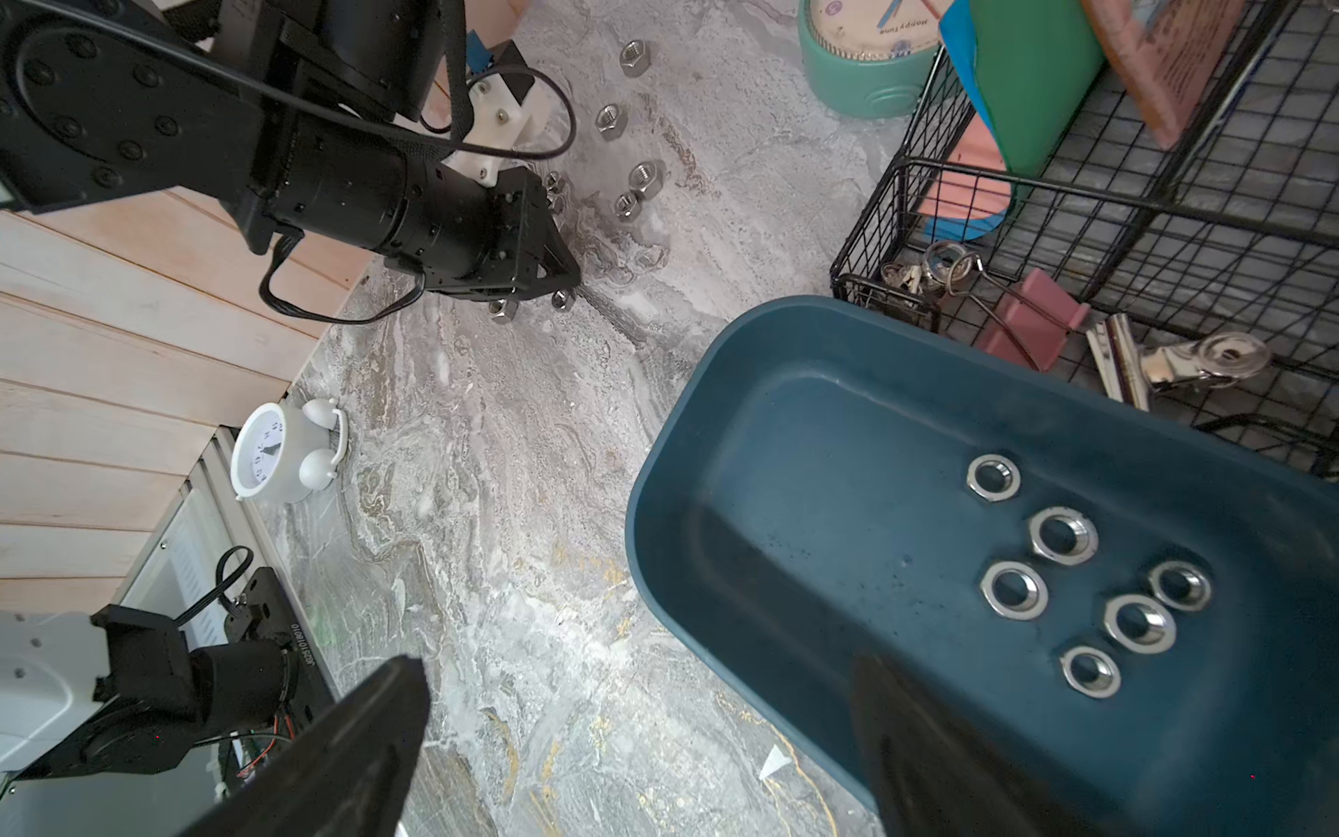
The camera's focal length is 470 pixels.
Would light from a torch held at the white alarm clock have to travel left or right across the picture to reach the shiny nut at pixel column 611, row 120?
=> right
If a robot asked for the item further right, in the camera's view, chose wrongly, which did it take, the white alarm clock or the shiny nut at pixel column 611, row 120?
=> the white alarm clock
